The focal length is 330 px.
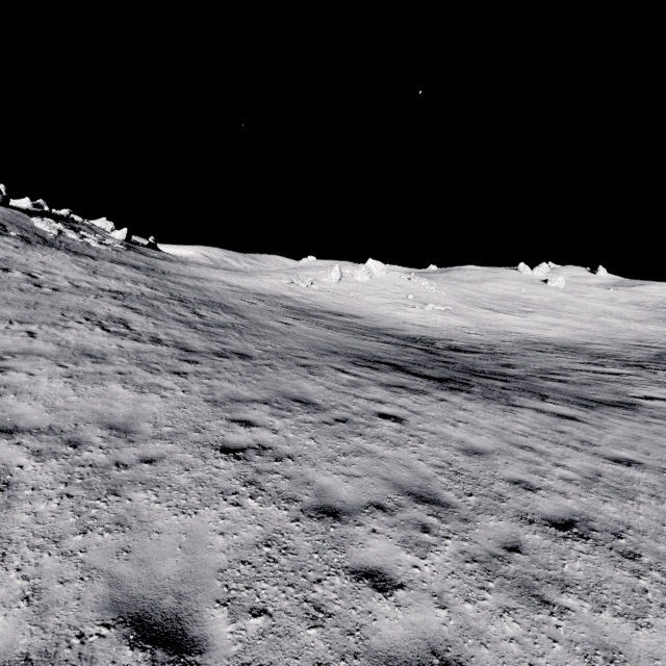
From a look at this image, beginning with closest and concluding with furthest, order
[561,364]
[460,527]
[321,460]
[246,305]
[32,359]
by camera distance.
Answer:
[460,527] < [321,460] < [32,359] < [561,364] < [246,305]

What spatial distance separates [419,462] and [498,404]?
5941 mm

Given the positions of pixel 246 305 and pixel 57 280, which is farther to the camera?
pixel 246 305

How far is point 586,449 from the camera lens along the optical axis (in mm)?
8734

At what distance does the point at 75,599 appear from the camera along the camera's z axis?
3326mm

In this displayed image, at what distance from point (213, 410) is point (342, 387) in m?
4.11

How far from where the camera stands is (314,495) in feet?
17.5

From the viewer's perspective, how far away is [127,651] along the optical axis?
2986 millimetres

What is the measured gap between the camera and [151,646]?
10.0ft

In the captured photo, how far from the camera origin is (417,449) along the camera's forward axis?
734 cm

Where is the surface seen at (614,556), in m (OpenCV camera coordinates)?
(4.27, 3.39, 5.05)

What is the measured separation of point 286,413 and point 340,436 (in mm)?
1482

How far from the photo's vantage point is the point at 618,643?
3.72m

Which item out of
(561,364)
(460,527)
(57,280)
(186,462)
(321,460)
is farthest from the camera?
(561,364)

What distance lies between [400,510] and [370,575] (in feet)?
4.51

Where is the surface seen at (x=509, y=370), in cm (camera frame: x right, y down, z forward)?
(918, 198, 1733)

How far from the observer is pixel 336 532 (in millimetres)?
4691

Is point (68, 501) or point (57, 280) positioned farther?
point (57, 280)

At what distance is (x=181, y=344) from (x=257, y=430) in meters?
6.35

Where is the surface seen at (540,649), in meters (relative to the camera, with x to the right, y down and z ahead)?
(2.21, 3.37, 3.54)

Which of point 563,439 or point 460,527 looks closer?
point 460,527

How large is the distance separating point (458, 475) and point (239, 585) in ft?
14.9

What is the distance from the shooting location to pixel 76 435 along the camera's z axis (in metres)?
5.87
